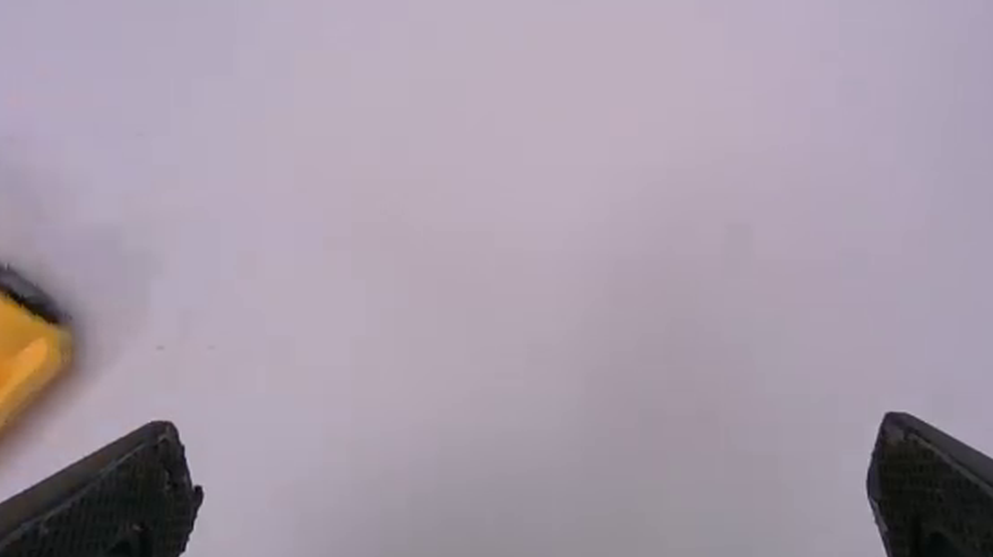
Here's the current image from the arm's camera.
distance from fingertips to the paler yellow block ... 153 millimetres
